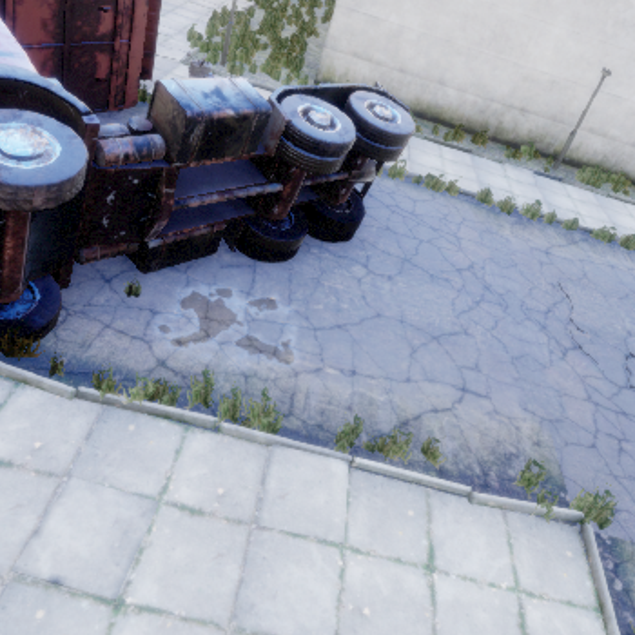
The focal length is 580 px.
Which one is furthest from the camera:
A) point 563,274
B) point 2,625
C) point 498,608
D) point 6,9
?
point 563,274

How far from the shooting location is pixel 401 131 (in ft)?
30.8

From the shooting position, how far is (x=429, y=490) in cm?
749

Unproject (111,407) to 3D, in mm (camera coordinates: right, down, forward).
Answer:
(-2405, 989, 7175)

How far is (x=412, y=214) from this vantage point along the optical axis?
12.9 meters

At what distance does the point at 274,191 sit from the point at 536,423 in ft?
17.7

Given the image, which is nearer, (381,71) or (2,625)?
(2,625)

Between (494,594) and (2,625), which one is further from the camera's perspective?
(494,594)

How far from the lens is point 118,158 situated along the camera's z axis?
22.9ft

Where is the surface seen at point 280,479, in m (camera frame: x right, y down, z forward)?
(-0.41, 1.78, 6.99)

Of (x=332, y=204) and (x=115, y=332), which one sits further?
(x=332, y=204)

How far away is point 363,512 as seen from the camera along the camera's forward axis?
7.04 m

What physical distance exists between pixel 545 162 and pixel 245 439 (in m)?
15.1

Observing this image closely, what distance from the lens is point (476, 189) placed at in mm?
14940

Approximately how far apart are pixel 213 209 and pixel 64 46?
495 centimetres

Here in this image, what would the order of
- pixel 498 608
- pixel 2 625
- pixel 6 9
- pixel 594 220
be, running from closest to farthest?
pixel 2 625 < pixel 498 608 < pixel 6 9 < pixel 594 220

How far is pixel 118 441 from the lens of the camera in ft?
22.6

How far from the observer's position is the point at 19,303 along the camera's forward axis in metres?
7.60

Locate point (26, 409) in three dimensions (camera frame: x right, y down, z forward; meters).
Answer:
(-3.24, 0.96, 6.88)

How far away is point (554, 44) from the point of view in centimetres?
1618

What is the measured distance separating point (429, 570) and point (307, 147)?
18.4ft

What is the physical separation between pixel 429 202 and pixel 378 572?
9.10 meters

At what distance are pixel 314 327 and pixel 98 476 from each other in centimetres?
377
